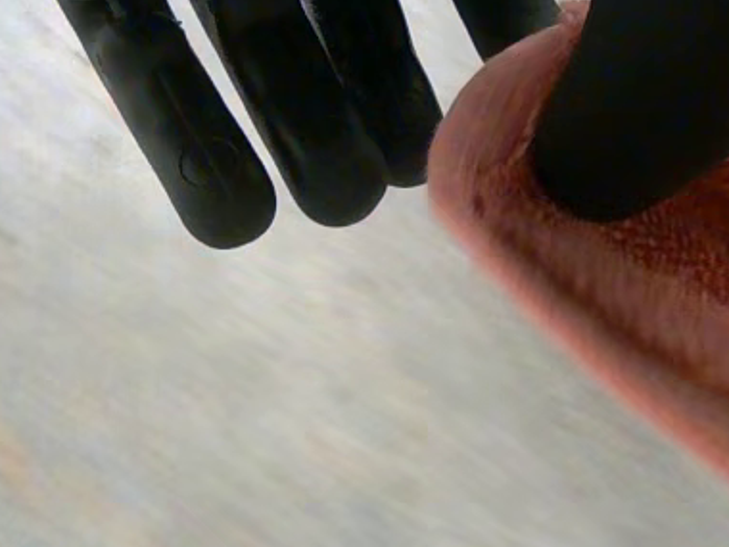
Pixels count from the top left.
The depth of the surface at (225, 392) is 575 millimetres.
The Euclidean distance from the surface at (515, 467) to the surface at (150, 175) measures 371 millimetres.
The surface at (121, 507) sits 548 millimetres from the camera.
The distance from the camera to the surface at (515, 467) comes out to 563 millimetres.
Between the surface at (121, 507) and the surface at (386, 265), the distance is 260 millimetres.
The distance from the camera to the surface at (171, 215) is 620 millimetres.
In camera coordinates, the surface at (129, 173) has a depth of 631 millimetres.
